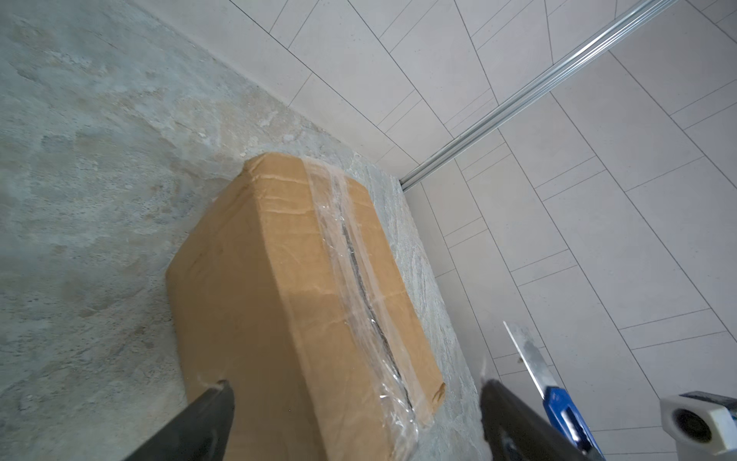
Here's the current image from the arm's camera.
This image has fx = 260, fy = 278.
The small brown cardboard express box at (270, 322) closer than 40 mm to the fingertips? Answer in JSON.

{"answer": false}

